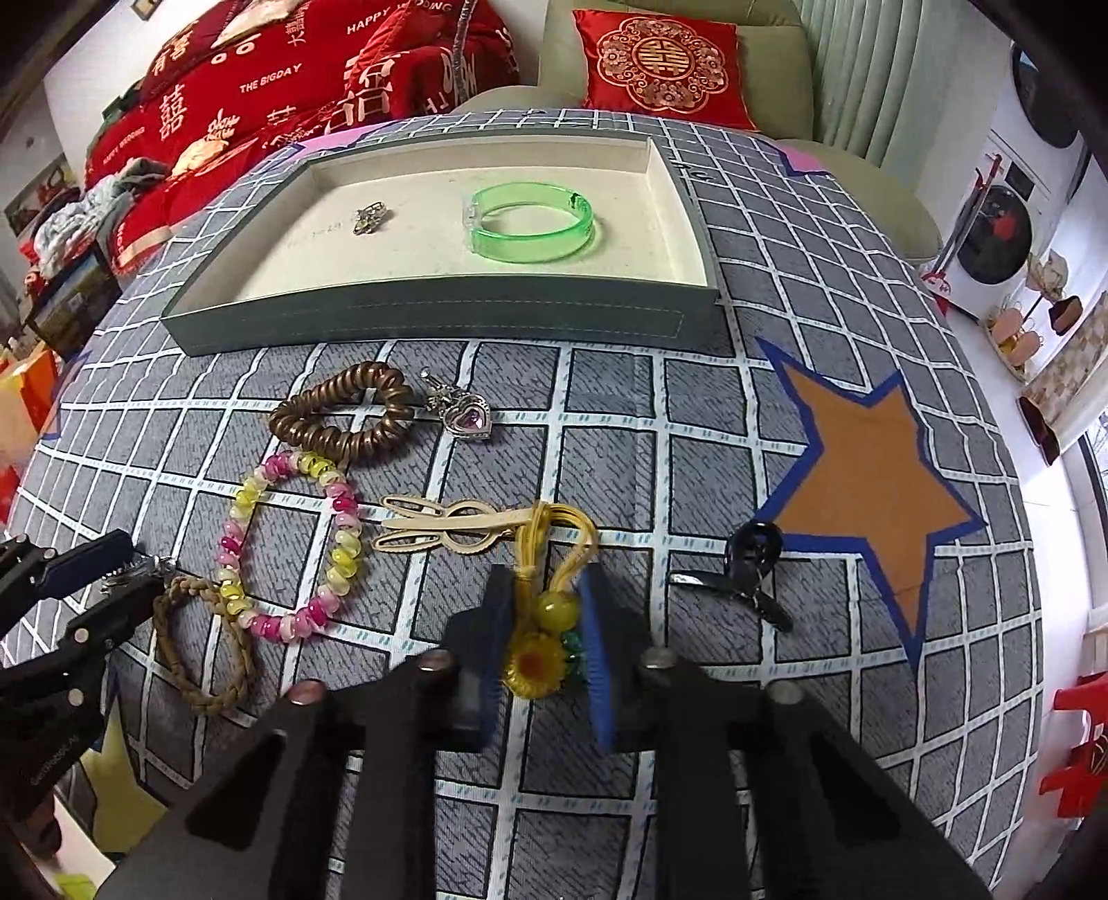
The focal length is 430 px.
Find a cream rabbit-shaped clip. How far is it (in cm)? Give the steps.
Pixel: (444, 530)
Edges: (452, 550), (453, 503)
Span in pixels = √((453 − 452)² + (550 − 503)²) = 47 px
Actual span ≈ 1.6 cm
Distance from the camera = focal length × actual span / span in pixels = 430 × 1.6 / 47 = 14.6 cm
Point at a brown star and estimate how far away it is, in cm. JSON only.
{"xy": [870, 496], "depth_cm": 13.9}
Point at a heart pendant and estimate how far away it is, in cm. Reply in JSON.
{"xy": [468, 416], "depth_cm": 15.3}
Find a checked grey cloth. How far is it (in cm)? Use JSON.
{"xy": [624, 444], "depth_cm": 15.0}
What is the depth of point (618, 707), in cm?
6.8
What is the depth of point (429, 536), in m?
0.136
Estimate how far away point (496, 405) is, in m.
0.159
